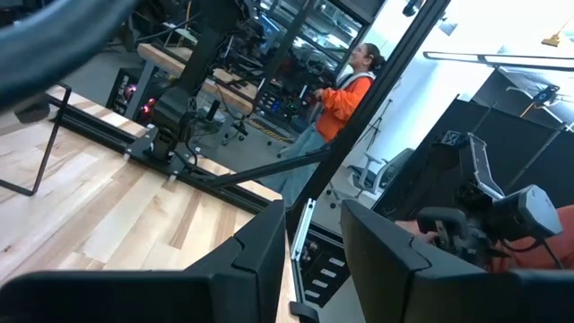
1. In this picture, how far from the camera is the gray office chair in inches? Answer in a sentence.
It's 137.9 inches away.
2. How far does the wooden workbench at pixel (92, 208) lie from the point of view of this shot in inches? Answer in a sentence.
That's 18.5 inches.
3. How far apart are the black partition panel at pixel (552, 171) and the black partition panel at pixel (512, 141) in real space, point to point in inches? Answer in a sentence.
It comes to 14.3 inches.
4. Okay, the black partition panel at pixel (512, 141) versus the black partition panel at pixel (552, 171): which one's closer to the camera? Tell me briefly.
Should be the black partition panel at pixel (552, 171).
